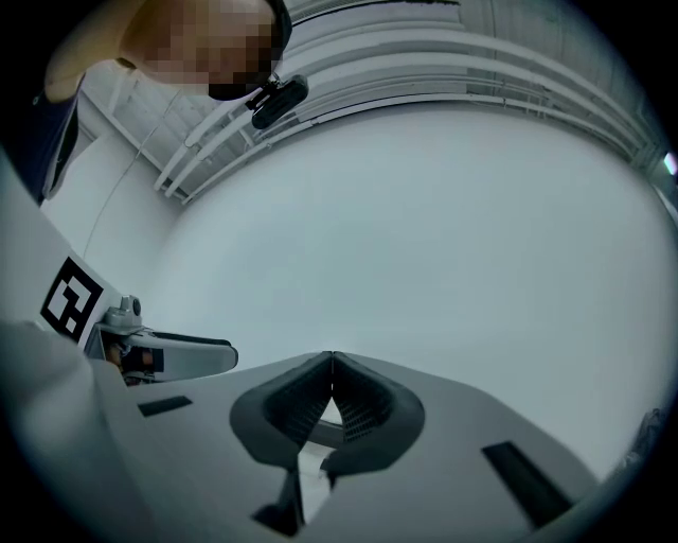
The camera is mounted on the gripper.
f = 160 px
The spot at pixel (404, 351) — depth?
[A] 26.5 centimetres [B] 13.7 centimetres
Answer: A
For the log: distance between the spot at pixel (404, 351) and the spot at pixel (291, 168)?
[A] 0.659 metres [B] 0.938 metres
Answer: B
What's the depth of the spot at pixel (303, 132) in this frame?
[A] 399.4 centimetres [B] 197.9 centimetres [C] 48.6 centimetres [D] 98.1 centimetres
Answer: D
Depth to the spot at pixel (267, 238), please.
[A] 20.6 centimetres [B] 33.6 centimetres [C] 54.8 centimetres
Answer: C
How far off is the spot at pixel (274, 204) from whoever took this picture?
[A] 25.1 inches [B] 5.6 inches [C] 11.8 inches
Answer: A
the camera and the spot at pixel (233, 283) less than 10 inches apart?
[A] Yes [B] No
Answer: B
